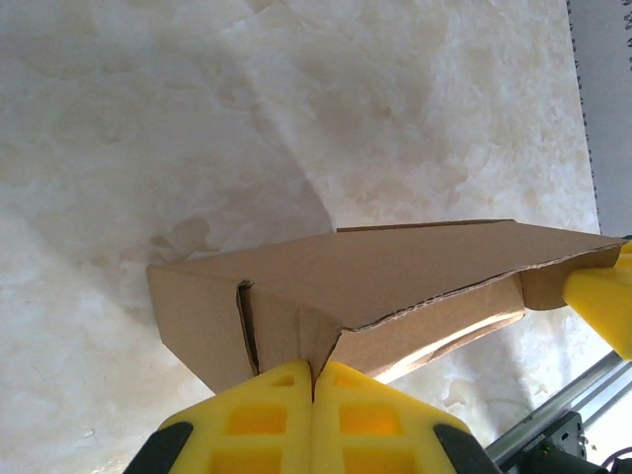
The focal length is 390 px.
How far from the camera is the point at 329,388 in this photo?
7.6 cm

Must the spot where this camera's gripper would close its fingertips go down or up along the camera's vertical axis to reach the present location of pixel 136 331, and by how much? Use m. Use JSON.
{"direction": "down", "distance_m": 0.023}

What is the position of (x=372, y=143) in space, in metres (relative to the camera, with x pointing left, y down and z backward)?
(-0.057, -0.087, -0.351)

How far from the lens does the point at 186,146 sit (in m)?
0.27

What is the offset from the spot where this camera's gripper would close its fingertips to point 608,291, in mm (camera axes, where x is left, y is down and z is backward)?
(-122, -13, -63)

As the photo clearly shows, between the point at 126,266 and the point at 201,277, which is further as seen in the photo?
the point at 126,266

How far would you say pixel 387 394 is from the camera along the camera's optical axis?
7.4cm

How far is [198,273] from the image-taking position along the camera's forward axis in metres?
0.17

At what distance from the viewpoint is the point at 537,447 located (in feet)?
1.47

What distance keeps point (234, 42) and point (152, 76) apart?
69mm

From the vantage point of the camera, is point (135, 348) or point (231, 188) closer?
point (135, 348)

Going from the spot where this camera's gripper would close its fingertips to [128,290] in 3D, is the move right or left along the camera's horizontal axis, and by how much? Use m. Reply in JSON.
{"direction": "left", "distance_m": 0.114}

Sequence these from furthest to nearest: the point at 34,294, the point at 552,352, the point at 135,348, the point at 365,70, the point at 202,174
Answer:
the point at 552,352 → the point at 365,70 → the point at 202,174 → the point at 135,348 → the point at 34,294

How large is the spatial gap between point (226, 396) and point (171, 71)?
251mm

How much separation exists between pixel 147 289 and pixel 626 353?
0.25 meters

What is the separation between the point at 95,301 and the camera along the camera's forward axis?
0.765ft

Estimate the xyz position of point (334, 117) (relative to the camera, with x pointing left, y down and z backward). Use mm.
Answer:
(-21, -105, -330)

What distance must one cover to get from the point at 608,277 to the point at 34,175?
0.963ft

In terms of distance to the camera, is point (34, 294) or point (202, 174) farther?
point (202, 174)

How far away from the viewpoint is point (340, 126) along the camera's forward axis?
333 millimetres

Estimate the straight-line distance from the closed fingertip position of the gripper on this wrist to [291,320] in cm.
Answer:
1.6

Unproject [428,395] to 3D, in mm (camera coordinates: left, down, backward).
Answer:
(-114, 149, -371)

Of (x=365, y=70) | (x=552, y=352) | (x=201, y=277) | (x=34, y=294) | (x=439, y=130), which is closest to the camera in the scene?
(x=201, y=277)

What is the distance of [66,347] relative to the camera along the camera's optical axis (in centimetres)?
22.5

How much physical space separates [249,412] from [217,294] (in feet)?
0.24

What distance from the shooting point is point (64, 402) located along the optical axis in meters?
0.22

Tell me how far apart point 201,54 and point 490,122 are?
1.083 feet
